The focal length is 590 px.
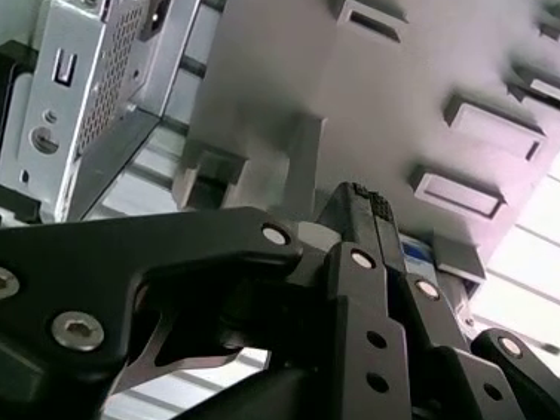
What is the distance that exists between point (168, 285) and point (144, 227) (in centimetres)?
1.2

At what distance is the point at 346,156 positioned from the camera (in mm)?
369

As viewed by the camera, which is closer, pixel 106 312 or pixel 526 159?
pixel 106 312

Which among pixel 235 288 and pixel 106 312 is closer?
pixel 106 312

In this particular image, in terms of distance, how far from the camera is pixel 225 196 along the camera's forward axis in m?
0.354

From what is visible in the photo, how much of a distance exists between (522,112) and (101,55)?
0.827 feet

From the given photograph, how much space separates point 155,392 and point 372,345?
0.435m

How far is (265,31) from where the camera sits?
1.119 ft

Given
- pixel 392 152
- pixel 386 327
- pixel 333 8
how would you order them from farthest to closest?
pixel 392 152, pixel 333 8, pixel 386 327

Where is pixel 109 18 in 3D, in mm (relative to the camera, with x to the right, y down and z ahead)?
(-50, -57, 182)

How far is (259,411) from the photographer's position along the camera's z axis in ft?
0.256

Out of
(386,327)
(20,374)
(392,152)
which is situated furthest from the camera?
(392,152)

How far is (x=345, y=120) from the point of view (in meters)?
0.360

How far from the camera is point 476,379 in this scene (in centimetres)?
9.3

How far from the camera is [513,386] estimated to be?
108mm

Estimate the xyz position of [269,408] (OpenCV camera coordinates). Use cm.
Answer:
(-0.1, 2.7, 7.9)

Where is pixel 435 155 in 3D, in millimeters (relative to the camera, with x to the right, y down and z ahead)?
(97, -34, 363)

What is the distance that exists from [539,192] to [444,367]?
314 millimetres

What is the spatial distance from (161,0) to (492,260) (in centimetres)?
26.9

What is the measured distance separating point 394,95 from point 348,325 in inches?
10.90

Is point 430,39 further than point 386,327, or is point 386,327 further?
point 430,39

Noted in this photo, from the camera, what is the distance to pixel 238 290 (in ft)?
0.355

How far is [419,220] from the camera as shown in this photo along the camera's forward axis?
384 mm
